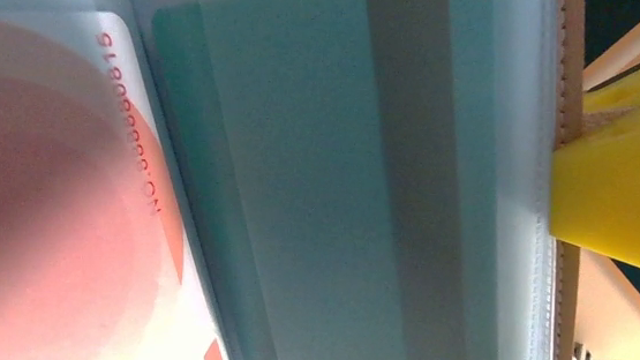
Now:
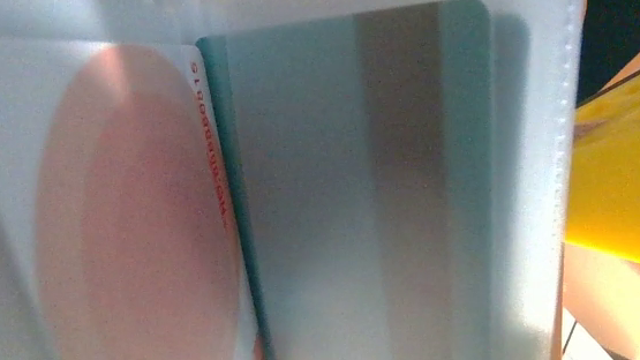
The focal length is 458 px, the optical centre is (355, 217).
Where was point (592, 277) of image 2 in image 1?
hidden
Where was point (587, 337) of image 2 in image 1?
hidden
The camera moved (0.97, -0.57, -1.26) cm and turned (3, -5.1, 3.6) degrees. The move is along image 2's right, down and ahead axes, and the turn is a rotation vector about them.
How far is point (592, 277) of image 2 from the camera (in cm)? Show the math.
Same point in image 1: hidden, so can't triangulate
Estimated depth ≈ 65.8 cm
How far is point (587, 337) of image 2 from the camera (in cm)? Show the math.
Same point in image 1: hidden, so can't triangulate
Estimated depth ≈ 61.9 cm
